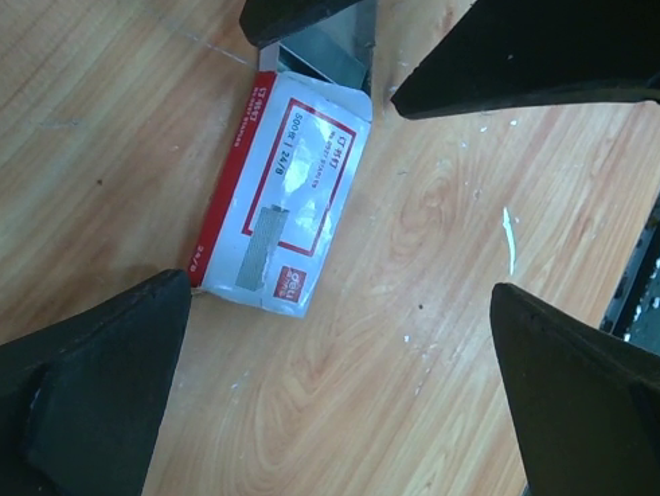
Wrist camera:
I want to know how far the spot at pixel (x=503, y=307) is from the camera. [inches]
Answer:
Approx. 5.4 in.
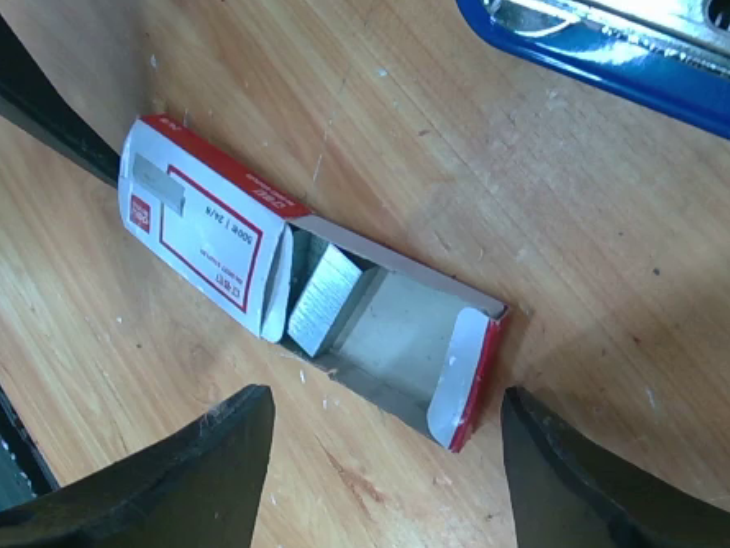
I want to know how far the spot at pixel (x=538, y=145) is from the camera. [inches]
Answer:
Approx. 5.2 in.
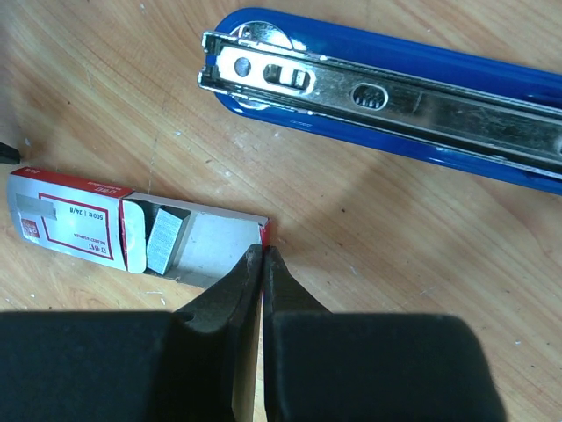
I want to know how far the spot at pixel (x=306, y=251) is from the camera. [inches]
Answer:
Approx. 5.8 in.
